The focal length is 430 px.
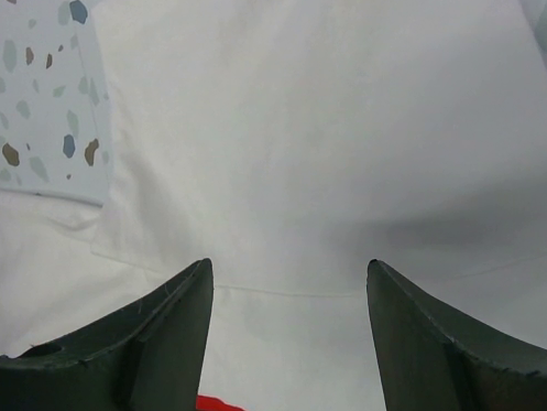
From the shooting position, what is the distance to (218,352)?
249mm

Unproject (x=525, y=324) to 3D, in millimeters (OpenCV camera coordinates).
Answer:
(96, 46, 159)

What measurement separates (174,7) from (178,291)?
0.16 metres

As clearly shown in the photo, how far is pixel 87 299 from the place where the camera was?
0.31 metres

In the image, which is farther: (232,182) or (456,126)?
(232,182)

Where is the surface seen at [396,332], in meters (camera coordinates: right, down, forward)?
(0.030, 0.031, 0.105)

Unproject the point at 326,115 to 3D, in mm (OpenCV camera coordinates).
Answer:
(22, -38, 183)

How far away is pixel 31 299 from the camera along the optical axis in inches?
13.88

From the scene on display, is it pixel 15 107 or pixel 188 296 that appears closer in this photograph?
pixel 188 296

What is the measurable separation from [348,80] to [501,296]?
104mm

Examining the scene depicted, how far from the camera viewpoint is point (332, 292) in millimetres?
200

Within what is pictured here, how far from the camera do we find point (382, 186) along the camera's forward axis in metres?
0.18

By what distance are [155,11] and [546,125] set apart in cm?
18.4

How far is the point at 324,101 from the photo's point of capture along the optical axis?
182mm

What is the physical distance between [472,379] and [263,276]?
16.3cm

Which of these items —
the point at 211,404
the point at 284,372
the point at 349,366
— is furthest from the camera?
the point at 211,404

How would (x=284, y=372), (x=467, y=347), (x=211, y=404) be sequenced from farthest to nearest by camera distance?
(x=211, y=404), (x=284, y=372), (x=467, y=347)

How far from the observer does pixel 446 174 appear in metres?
0.16

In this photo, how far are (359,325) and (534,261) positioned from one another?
79mm

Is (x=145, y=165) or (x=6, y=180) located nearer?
(x=145, y=165)

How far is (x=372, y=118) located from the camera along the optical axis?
17.3 cm

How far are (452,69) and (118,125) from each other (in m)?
0.18

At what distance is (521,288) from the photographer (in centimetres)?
15.7
